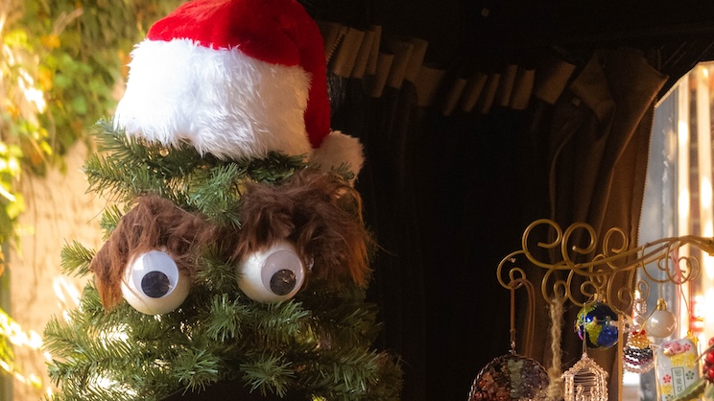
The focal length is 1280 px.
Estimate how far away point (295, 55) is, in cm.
162.5
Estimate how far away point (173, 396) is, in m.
1.538
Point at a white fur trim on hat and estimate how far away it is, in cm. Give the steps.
Position in the image: (215, 101)
Edge pixels: (127, 85), (303, 116)
Apparent span = sqrt((303 - 127)**2 + (116 - 85)**2) = 179 px
Real span ~ 22.0 cm
Distance = focal length * real span / apparent span = 1280 * 22.0 / 179 = 157.3 cm
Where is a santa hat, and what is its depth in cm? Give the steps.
Position in the image: (235, 82)
Edge pixels: (131, 60), (358, 141)
Apparent span = sqrt((358 - 131)**2 + (141 - 60)**2) = 241 px
Real span ~ 29.8 cm
Distance = focal length * real span / apparent span = 1280 * 29.8 / 241 = 158.3 cm
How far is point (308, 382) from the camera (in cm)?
160.7
